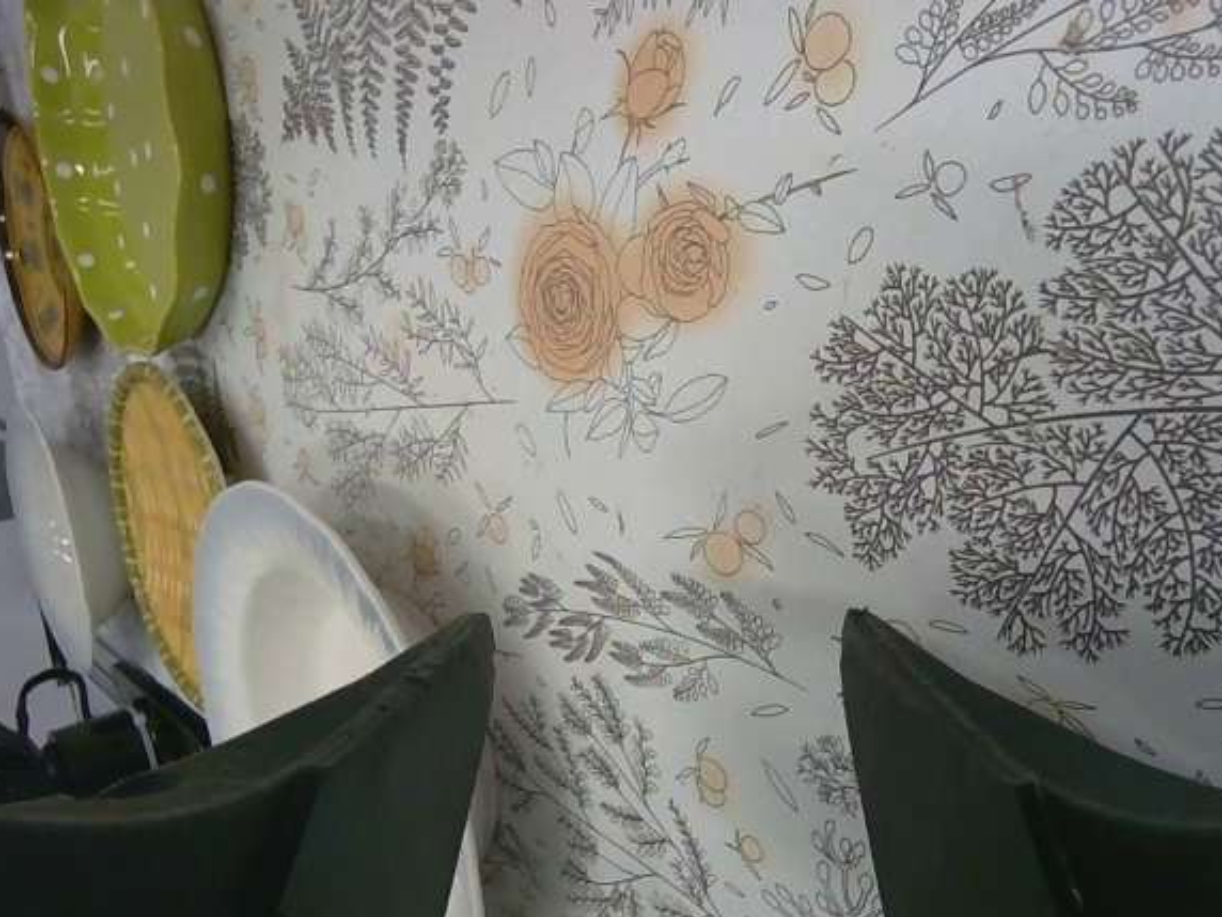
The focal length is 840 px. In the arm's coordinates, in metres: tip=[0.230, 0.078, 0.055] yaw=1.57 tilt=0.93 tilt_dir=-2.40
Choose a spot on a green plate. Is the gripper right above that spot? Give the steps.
Green plate: pixel (129, 105)
Going straight down, the gripper lands at: (809, 575)
Offset right in the image ≈ -0.353 m
Offset up in the image ≈ 0.146 m
Image right, in the arm's axes = (cos(yaw), sin(yaw)) = (cos(1.57), sin(1.57)) = (0.001, 1.000)
Image up, in the arm's axes = (-sin(yaw), cos(yaw)) = (-1.000, 0.001)
Move = offset right * image right + offset up * image up = -0.353 * (0.001, 1.000) + 0.146 * (-1.000, 0.001) = (-0.146, -0.353) m
Goal = tip + move = (0.230, 0.078) + (-0.146, -0.353) = (0.084, -0.275) m
Distance to move = sqrt((-0.146)^2 + (-0.353)^2) = 0.382 m
Lined up (within 0.02 m)? 0.382 >= 0.02, so no
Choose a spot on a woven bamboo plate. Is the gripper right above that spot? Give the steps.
Woven bamboo plate: pixel (163, 460)
Going straight down, the gripper lands at: (809, 575)
Offset right in the image ≈ -0.386 m
Offset up in the image ≈ -0.017 m (measured parallel to the ground, though from here the point appears above the landing spot)
Image right, in the arm's axes = (cos(yaw), sin(yaw)) = (cos(1.57), sin(1.57)) = (0.001, 1.000)
Image up, in the arm's axes = (-sin(yaw), cos(yaw)) = (-1.000, 0.001)
Move = offset right * image right + offset up * image up = -0.386 * (0.001, 1.000) + (-0.017) * (-1.000, 0.001) = (0.017, -0.386) m
Goal = tip + move = (0.230, 0.078) + (0.017, -0.386) = (0.247, -0.308) m
Distance to move = sqrt(0.017^2 + (-0.386)^2) = 0.386 m
Lined up (within 0.02 m)? 0.386 >= 0.02, so no
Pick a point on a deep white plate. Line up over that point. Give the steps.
Deep white plate: pixel (295, 620)
Going straight down, the gripper lands at: (809, 575)
Offset right in the image ≈ -0.223 m
Offset up in the image ≈ -0.061 m
Image right, in the arm's axes = (cos(yaw), sin(yaw)) = (cos(1.57), sin(1.57)) = (0.001, 1.000)
Image up, in the arm's axes = (-sin(yaw), cos(yaw)) = (-1.000, 0.001)
Move = offset right * image right + offset up * image up = -0.223 * (0.001, 1.000) + (-0.061) * (-1.000, 0.001) = (0.061, -0.223) m
Goal = tip + move = (0.230, 0.078) + (0.061, -0.223) = (0.291, -0.145) m
Distance to move = sqrt(0.061^2 + (-0.223)^2) = 0.231 m
Lined up before the move (within 0.02 m)? 0.231 >= 0.02, so no
